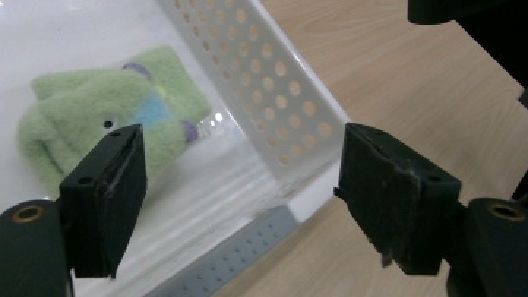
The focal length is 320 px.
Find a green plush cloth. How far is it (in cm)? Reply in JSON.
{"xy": [92, 101], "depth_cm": 16.0}
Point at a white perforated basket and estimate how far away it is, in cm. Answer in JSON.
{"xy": [22, 15], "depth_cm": 23.4}
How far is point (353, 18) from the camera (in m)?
0.369
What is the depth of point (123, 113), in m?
0.170
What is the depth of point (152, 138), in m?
0.174
